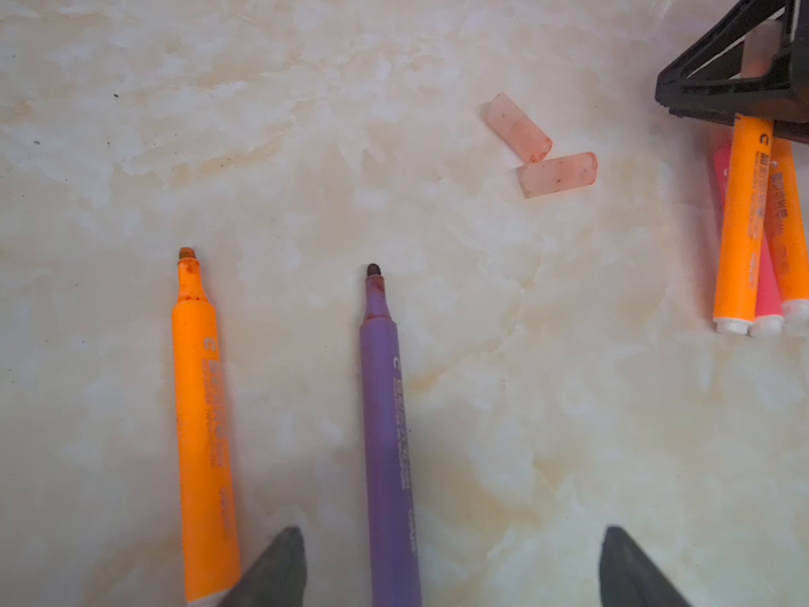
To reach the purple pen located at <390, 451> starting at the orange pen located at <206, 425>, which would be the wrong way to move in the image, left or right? Left.
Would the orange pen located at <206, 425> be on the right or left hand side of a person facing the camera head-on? Right.
